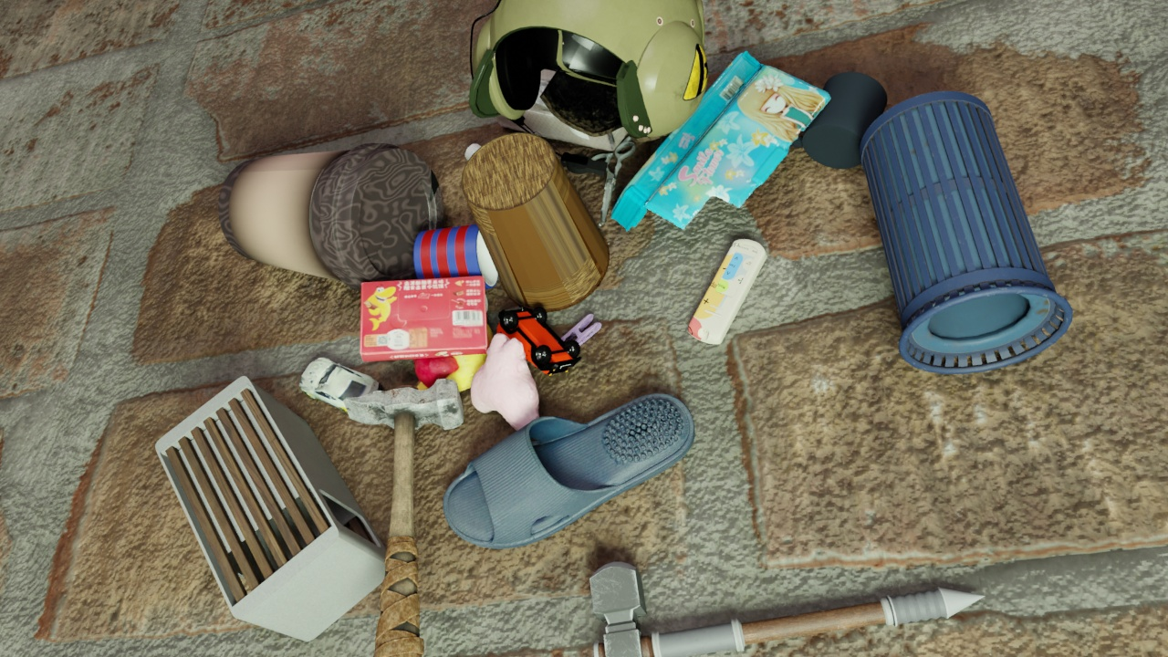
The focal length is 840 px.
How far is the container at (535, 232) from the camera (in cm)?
90.4
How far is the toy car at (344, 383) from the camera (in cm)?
95.0
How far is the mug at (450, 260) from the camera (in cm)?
96.5
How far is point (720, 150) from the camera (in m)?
0.881
